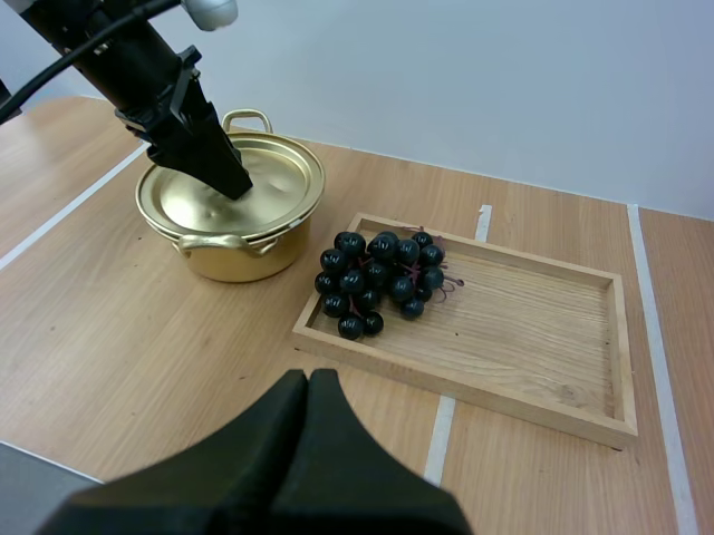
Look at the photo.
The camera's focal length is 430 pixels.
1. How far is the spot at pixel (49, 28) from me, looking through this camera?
Depth: 24.2 cm.
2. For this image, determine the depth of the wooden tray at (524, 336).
About 37.0 cm from the camera.
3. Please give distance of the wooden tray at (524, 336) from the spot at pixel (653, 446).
Straight line: 11.8 cm.
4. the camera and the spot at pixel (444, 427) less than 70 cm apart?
Yes
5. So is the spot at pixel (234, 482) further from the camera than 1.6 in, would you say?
Yes
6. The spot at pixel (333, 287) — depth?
The spot at pixel (333, 287) sits about 35.0 cm away.
